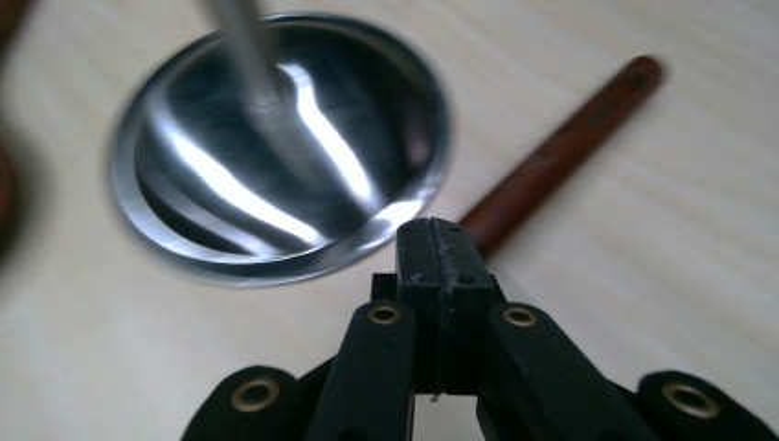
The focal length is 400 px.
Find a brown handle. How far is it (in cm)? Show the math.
Location: (515, 197)
Opposite edges: (548, 138), (576, 165)
Size in pixels = √((576 − 548)² + (165 − 138)²) = 39 px
Actual size ≈ 1.5 cm
Distance from the camera = focal length × actual size ÷ size in pixels = 400 × 1.5 ÷ 39 = 15.4 cm
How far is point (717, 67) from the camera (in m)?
0.19
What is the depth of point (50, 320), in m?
0.14
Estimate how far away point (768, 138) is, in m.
0.17
